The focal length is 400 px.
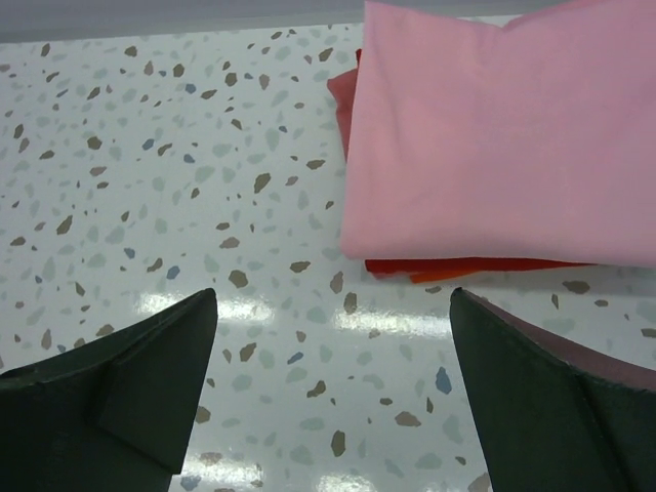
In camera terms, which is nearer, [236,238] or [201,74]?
[236,238]

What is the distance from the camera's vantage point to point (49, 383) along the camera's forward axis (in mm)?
65

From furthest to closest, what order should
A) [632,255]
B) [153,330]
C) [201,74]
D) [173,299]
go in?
[201,74]
[173,299]
[632,255]
[153,330]

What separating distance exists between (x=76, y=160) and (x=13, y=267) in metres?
0.136

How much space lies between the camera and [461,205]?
0.967 feet

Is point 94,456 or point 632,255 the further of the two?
point 632,255

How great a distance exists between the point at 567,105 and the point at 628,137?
48mm

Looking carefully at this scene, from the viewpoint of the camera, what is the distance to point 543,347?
0.090 meters

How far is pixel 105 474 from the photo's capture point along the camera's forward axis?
3.11 inches

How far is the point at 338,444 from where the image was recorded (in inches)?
13.30

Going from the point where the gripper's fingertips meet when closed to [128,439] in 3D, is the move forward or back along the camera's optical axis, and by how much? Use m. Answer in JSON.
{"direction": "back", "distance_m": 0.063}

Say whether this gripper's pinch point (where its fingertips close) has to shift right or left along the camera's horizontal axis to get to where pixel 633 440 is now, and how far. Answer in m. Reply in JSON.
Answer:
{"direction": "right", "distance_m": 0.045}

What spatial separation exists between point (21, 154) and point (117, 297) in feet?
0.776

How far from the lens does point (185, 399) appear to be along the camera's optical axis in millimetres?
118

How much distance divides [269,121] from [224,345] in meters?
0.237

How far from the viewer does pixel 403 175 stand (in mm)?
309

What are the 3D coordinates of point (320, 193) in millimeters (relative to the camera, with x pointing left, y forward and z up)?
(16, 402, 59)

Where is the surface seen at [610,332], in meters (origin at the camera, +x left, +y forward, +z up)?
(-0.225, 0.327, -0.066)

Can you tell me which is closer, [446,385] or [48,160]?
[446,385]

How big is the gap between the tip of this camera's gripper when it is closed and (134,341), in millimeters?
72

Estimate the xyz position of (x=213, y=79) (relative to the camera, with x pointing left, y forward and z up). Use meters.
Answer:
(0.141, 0.461, 0.199)

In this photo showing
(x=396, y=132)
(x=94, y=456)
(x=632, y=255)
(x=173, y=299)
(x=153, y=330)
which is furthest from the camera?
(x=173, y=299)

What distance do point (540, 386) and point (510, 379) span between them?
0.015 m

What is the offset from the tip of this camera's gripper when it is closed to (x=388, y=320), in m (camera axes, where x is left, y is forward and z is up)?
(-0.048, 0.209, -0.042)

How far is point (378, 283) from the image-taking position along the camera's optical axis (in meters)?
0.369

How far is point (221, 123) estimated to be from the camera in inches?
17.43

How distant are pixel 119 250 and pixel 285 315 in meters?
0.196
